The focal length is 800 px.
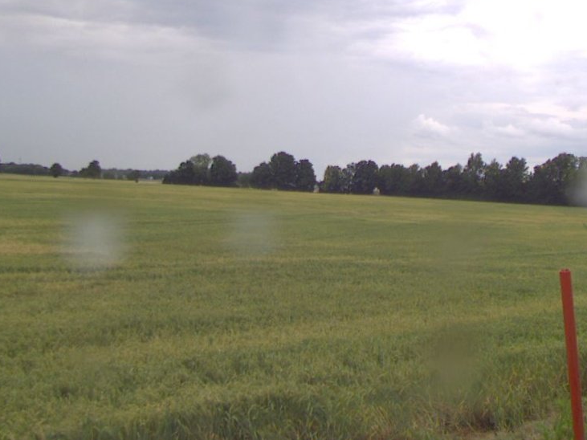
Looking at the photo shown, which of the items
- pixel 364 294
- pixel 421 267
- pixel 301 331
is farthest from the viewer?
pixel 421 267

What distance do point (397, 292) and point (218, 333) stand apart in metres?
7.05

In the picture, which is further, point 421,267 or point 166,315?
point 421,267

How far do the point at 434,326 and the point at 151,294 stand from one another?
577 cm

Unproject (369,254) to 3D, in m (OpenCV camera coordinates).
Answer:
(2.90, 1.29, 30.23)

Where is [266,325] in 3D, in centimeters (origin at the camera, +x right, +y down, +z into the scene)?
(-47, 174, 1366)

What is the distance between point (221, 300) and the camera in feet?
51.6

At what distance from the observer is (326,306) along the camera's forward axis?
51.1 ft

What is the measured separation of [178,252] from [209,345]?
16.3m

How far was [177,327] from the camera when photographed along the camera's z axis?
42.2 feet

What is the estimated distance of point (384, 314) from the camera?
15.4m

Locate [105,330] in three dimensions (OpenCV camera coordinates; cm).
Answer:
(-287, 163, 1216)

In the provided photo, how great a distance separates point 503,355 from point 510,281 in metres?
12.5

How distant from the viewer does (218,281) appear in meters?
19.4

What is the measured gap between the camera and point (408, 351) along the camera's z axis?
11.1 m

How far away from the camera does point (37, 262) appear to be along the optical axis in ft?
68.3

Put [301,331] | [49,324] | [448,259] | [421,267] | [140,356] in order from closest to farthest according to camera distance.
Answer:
1. [140,356]
2. [49,324]
3. [301,331]
4. [421,267]
5. [448,259]

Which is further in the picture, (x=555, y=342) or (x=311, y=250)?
(x=311, y=250)

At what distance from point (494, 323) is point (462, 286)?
21.9 ft

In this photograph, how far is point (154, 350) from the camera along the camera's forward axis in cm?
1058

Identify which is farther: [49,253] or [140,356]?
[49,253]

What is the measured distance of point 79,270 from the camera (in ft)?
69.3

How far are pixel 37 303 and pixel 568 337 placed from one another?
30.1 ft
